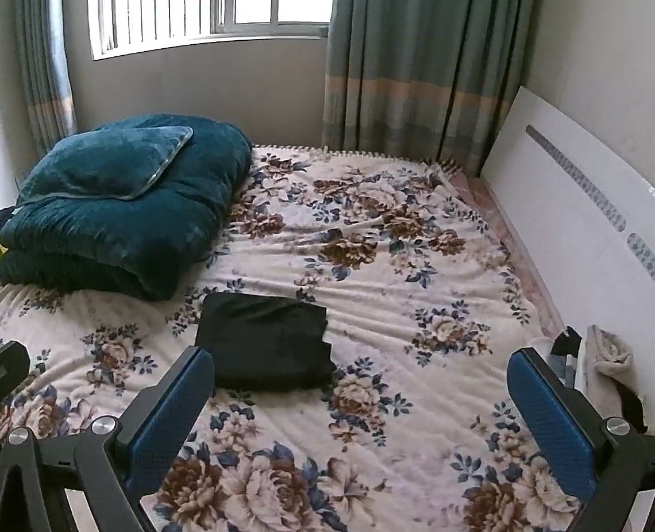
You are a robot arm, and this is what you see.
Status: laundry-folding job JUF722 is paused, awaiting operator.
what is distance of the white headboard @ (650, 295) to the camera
0.55 m
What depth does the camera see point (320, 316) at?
0.84 m
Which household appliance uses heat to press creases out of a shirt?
An iron
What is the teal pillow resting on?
The teal pillow is on top of a folded teal quilt.
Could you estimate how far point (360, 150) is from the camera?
1.62 m
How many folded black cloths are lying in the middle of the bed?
One
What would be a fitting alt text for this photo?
A robot gripper reaches over a bed with a floral sheet, with folded bedding and clothing on it.
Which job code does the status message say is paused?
JUF722
